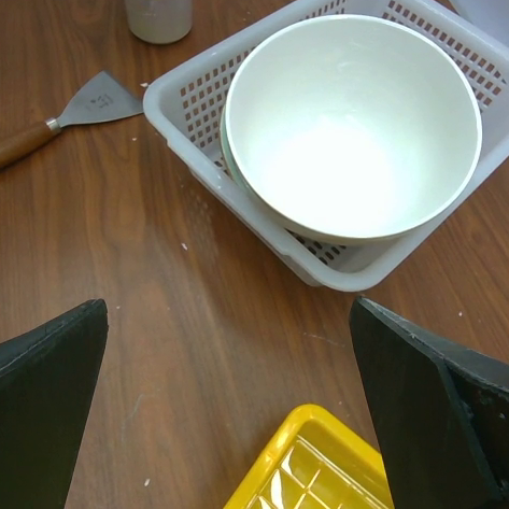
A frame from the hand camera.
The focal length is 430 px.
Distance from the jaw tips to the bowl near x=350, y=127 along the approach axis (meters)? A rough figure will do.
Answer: The bowl near x=350, y=127 is 0.24m ahead.
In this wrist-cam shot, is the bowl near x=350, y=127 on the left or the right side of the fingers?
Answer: That's right.
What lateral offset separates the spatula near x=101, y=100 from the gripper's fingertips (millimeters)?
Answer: Roughly 154mm left.
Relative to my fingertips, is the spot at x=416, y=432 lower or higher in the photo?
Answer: The spot at x=416, y=432 is lower in the photo.
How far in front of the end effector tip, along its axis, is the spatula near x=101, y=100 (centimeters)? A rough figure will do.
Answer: Something like 38cm.
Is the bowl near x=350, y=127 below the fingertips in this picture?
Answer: No.
